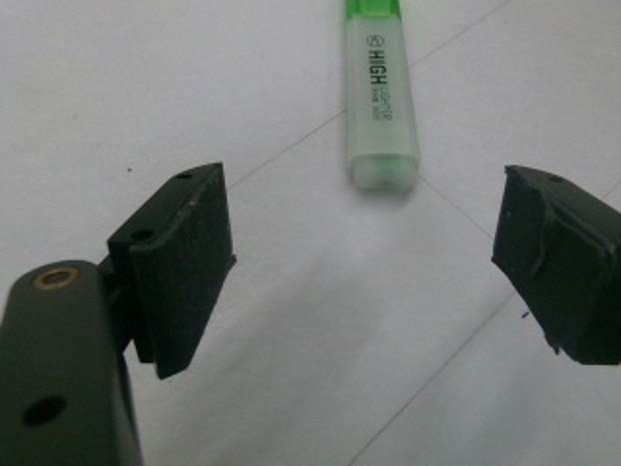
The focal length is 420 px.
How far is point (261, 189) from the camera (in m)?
0.153
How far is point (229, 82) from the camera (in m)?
0.177
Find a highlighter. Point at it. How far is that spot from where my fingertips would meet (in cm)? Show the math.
Where the fingertips would meet: pixel (354, 215), depth ≈ 10.8 cm
Highlighter: pixel (381, 107), depth ≈ 15.4 cm
Ahead = object depth − fingertip depth = 15.4 − 10.8 = 4.6 cm
Right of the fingertips ≈ 1.2 cm
Down from the fingertips ≈ -4.1 cm
Total distance = √(ahead² + right² + down²) = √(4.6² + 1.2² + (-4.1)²) = 6.3 cm
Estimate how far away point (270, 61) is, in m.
0.183
